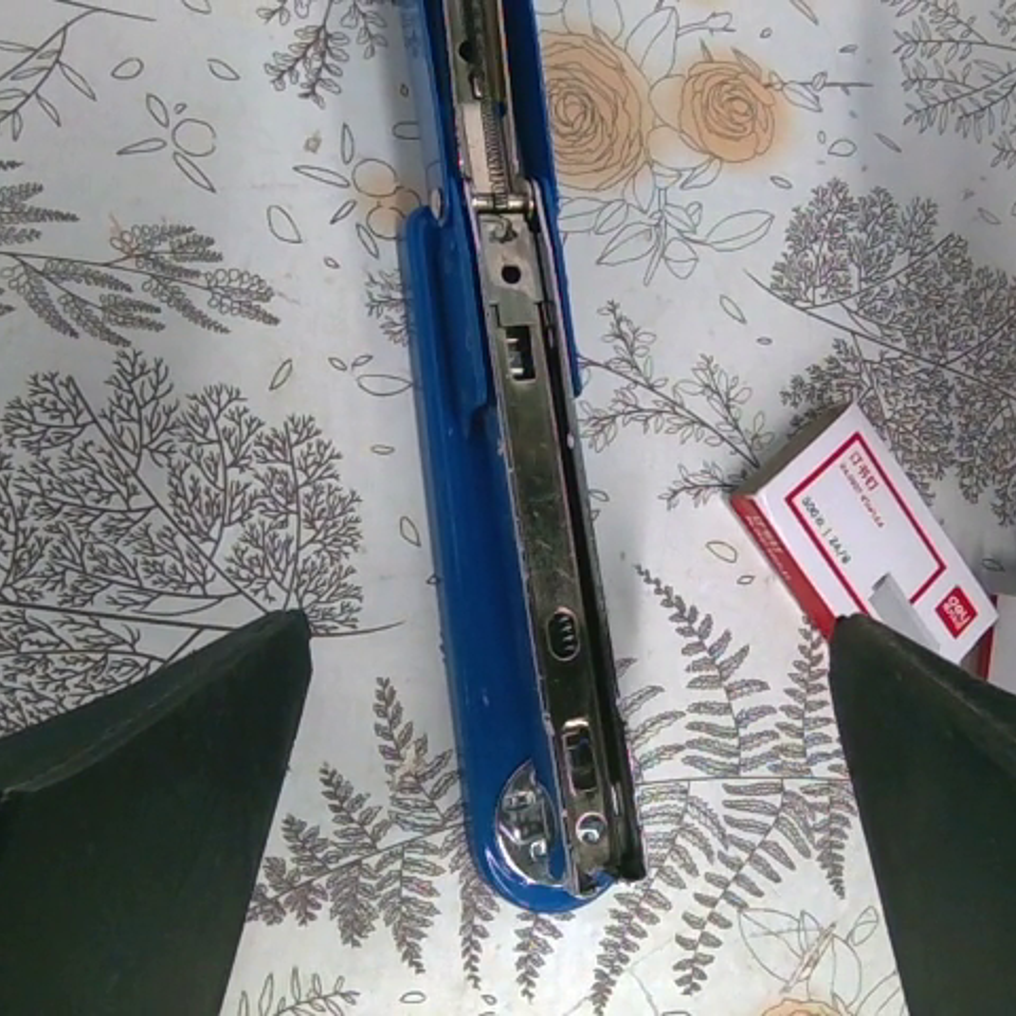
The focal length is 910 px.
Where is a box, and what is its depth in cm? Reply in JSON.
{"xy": [832, 509], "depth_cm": 21.5}
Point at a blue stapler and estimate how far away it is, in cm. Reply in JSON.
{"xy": [496, 365], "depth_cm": 17.4}
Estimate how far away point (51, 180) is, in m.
0.176
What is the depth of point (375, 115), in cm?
19.8
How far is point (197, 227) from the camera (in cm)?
18.5
